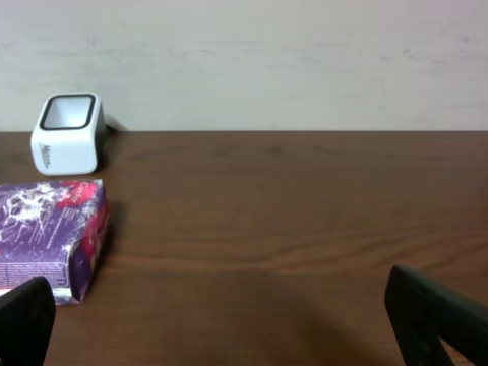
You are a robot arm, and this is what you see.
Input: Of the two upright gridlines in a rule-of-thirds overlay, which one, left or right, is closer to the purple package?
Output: left
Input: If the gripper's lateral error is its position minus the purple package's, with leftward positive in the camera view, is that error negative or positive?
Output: negative
